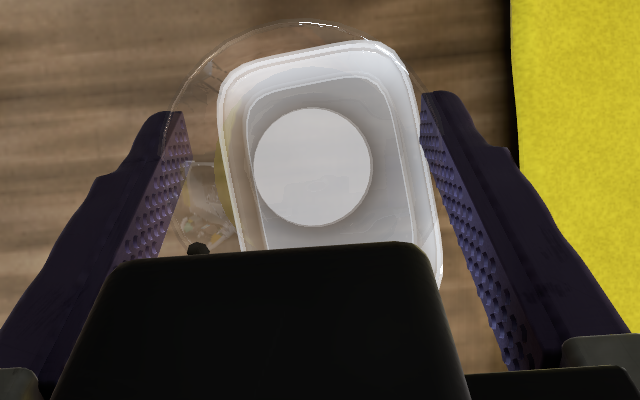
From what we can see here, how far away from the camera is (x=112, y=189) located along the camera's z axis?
12.5cm

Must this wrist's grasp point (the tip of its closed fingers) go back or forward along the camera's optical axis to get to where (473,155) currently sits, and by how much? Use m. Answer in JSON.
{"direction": "back", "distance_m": 0.041}

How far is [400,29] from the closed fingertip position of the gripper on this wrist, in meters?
0.17

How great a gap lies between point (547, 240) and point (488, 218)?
0.01 metres

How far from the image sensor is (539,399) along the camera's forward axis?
0.197 ft

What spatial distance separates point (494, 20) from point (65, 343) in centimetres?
29.5

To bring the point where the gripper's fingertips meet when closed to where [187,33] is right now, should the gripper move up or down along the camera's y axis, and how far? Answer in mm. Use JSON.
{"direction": "up", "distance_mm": 75}

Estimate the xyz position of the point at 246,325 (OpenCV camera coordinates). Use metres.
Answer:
(-0.006, 0.010, 0.043)

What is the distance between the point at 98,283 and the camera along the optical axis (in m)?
0.10

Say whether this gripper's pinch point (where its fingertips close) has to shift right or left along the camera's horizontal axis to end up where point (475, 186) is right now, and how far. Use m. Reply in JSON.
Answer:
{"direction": "right", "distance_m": 0.039}

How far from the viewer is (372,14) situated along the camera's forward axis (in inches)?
12.25

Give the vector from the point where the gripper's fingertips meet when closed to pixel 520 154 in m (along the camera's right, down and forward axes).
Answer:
(0.121, -0.003, 0.140)

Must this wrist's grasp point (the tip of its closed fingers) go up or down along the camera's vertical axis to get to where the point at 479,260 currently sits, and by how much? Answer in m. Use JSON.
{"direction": "down", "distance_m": 0.036}

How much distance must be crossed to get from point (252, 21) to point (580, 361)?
280 mm

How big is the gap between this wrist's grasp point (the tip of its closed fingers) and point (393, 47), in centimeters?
16.6

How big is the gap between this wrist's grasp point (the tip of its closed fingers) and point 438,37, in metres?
0.18

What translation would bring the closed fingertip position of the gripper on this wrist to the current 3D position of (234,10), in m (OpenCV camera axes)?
(-0.045, -0.088, 0.145)

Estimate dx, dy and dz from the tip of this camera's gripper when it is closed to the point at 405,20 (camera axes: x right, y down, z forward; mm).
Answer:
(55, -82, 144)

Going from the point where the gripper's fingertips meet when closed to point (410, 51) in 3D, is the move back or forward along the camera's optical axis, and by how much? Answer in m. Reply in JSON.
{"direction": "forward", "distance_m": 0.145}

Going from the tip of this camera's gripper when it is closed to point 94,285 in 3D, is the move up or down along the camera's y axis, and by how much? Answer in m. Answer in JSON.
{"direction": "down", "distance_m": 0.039}
